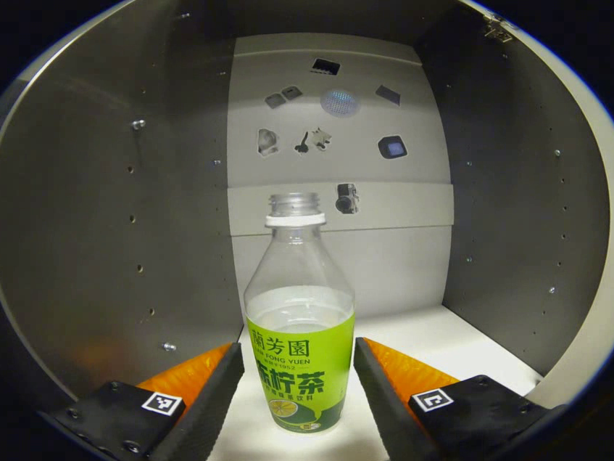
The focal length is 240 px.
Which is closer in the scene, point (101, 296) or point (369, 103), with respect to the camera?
point (101, 296)

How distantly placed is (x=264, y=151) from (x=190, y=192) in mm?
160

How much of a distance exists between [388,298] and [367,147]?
10.55 inches

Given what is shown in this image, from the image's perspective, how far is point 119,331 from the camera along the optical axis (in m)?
0.083

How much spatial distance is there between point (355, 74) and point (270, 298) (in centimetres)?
41.8

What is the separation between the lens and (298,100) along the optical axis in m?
0.314

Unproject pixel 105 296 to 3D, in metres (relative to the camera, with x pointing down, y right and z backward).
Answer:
(0.037, -0.102, -0.080)

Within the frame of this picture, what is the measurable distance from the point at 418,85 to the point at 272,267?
1.466ft

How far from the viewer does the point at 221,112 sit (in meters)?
0.276

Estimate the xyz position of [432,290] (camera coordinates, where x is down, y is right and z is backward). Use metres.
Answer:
(0.115, 0.218, -0.346)

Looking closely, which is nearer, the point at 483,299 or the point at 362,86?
the point at 483,299

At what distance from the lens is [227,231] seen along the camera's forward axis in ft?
0.973

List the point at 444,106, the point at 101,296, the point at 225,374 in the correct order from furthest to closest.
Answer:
the point at 444,106 > the point at 225,374 > the point at 101,296

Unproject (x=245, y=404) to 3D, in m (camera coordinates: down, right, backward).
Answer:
(0.193, -0.058, -0.161)

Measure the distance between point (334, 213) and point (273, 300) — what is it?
22.4 centimetres

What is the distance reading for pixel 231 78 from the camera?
0.985 ft

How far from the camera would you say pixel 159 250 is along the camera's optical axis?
0.140m

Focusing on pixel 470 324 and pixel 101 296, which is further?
pixel 470 324

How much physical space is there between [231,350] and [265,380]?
0.107 ft

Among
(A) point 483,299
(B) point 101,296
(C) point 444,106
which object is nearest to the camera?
(B) point 101,296

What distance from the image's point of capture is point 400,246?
0.328 m

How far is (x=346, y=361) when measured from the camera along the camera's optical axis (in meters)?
0.115

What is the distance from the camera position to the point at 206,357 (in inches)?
4.37
